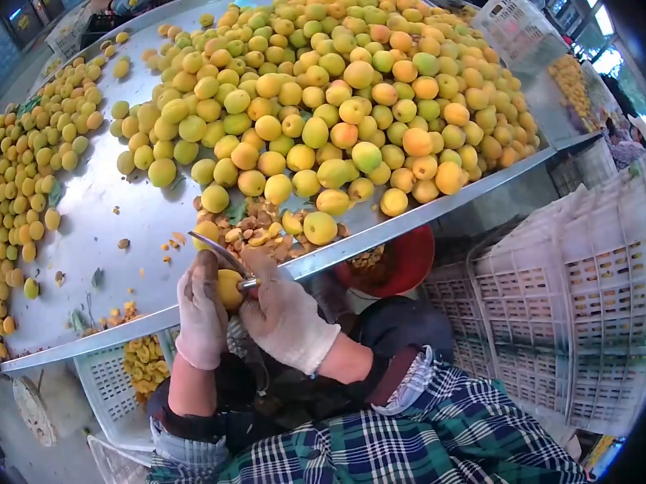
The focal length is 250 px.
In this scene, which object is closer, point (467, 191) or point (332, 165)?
point (332, 165)

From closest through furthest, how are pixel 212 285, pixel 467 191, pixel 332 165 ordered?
pixel 212 285
pixel 332 165
pixel 467 191

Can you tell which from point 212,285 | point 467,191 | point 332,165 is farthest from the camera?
point 467,191

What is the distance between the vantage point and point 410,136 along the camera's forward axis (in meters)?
0.34

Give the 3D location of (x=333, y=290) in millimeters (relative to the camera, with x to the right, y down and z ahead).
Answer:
(29, 136, 692)

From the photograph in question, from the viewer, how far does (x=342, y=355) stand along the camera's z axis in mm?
241

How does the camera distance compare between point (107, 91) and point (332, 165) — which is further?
point (107, 91)

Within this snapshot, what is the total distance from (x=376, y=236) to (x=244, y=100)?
0.29 metres

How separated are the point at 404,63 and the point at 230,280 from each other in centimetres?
42.4

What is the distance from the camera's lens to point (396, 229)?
350 mm

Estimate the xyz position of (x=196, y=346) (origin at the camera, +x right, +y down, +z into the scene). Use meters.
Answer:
(-0.119, 0.102, 0.200)

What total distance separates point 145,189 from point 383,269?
626mm

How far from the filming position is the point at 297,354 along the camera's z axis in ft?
0.75

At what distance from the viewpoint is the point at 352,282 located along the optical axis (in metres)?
0.68

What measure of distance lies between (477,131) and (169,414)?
24.70 inches

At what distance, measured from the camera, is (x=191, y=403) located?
0.643 ft

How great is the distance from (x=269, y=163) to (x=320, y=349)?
27.0cm

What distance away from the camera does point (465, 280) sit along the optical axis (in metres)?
0.59

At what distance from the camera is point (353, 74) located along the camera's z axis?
33.8cm

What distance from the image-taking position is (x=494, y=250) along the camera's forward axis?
0.48m

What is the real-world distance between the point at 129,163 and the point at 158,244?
172mm

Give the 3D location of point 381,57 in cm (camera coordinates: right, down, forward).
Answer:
(11.0, -32.4, 34.2)
